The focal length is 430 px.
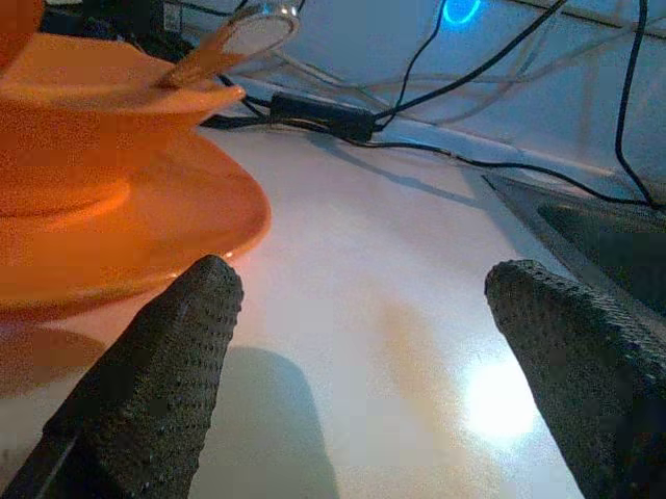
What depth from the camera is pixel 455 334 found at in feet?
0.61

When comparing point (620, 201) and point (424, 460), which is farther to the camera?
point (620, 201)

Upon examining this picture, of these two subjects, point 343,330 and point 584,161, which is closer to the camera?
point 343,330

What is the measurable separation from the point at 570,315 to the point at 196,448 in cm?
7.0

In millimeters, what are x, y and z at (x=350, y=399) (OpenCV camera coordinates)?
(4, 49, 139)

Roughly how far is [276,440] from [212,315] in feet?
0.17

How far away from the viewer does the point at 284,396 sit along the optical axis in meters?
0.13

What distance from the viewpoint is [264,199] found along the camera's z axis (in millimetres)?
217

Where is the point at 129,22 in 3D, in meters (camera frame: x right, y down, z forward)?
(-0.224, -0.245, 0.443)

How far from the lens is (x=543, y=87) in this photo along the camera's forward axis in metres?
0.52

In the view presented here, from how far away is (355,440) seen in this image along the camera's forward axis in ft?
0.41

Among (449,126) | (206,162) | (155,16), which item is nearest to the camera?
(206,162)

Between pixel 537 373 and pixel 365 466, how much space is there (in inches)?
2.32

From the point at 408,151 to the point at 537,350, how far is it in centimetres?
46.3

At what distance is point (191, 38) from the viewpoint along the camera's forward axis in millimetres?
536

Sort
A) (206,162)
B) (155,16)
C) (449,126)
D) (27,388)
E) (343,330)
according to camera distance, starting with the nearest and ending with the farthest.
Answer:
1. (27,388)
2. (343,330)
3. (206,162)
4. (155,16)
5. (449,126)

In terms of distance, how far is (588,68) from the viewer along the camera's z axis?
504 millimetres

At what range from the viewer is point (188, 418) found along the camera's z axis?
7.0 cm

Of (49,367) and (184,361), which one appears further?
(49,367)

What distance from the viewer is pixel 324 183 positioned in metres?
0.34

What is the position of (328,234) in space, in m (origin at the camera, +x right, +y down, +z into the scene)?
(-0.006, -0.010, 0.248)

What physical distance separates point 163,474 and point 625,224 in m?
0.57

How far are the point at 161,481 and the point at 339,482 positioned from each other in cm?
6.3
